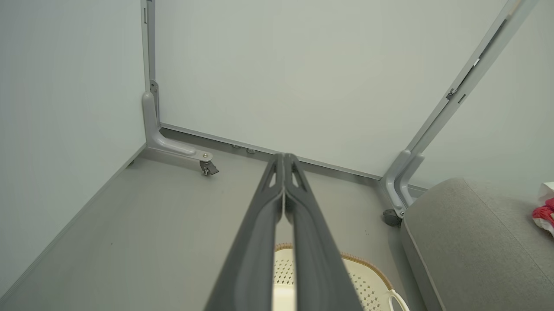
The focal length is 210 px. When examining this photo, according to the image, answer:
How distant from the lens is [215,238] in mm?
583

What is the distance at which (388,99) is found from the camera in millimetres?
720

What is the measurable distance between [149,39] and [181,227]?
0.549 metres

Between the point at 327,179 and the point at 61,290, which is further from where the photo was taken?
the point at 327,179

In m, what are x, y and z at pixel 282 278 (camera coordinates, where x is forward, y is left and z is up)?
(0.491, -0.013, -0.303)

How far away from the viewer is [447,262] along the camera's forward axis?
493mm

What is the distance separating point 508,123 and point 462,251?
61.8cm

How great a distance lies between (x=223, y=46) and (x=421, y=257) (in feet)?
2.713

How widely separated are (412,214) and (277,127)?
0.523 m

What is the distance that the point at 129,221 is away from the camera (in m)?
0.554

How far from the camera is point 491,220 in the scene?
45.2 centimetres

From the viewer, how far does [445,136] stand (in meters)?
0.793

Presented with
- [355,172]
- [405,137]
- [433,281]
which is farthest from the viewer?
[355,172]

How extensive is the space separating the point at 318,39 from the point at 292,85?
0.156 metres

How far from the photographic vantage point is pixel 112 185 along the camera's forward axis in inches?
24.43

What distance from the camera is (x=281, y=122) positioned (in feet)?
2.549

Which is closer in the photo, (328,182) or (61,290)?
(61,290)

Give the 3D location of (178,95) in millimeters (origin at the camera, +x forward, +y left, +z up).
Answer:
(721, 337, 184)

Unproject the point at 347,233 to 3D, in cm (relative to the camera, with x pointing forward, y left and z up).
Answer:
(71.8, -24.0, -28.6)

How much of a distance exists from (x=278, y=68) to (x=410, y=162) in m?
0.647

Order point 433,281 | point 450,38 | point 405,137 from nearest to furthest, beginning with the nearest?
point 433,281 → point 450,38 → point 405,137

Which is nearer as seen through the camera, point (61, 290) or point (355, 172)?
point (61, 290)

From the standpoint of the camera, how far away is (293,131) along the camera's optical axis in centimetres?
79.5
